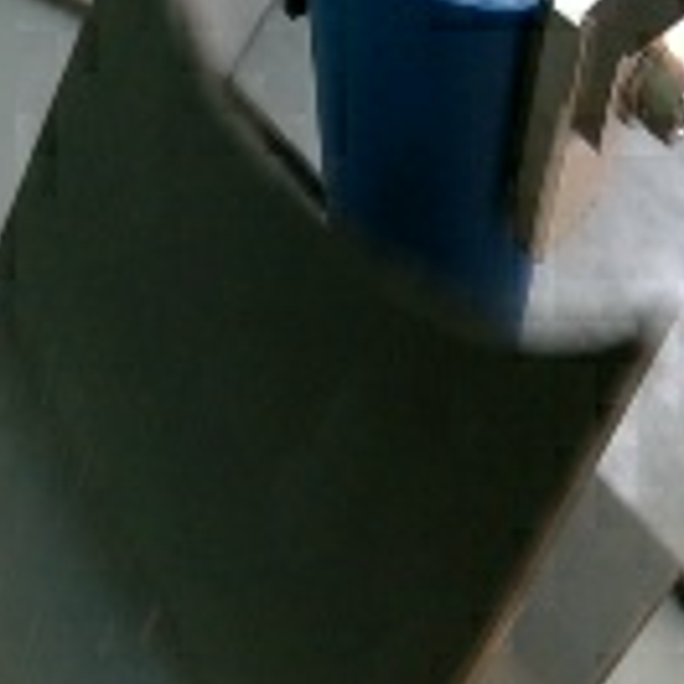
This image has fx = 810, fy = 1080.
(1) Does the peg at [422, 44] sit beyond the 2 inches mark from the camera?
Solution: yes
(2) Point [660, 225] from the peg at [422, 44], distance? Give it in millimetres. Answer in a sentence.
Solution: A string stretched from point [660, 225] to the peg at [422, 44] would measure 306 millimetres.
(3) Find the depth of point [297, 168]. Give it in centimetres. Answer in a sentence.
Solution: The distance between the lens and point [297, 168] is 42 centimetres.
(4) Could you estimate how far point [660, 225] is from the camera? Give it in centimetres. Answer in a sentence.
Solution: The camera is separated from point [660, 225] by 38 centimetres.
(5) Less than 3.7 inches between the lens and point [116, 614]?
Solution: no
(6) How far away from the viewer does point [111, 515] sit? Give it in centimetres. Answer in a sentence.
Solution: The estimated depth of point [111, 515] from the camera is 15 centimetres.
